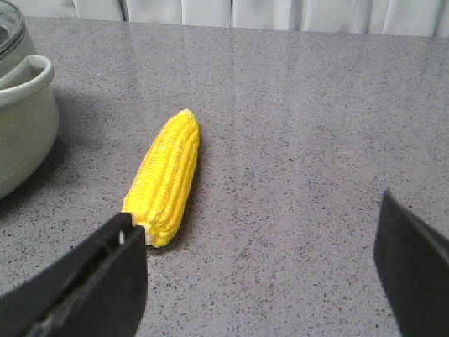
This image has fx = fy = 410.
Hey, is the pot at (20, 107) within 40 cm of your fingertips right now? Yes
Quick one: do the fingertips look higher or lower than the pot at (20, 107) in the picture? Lower
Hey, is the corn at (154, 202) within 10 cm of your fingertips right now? No
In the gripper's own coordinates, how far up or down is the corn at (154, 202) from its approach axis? 10.3 cm down
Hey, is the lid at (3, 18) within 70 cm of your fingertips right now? Yes
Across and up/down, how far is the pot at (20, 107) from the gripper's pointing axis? 20.0 cm left / 3.9 cm down
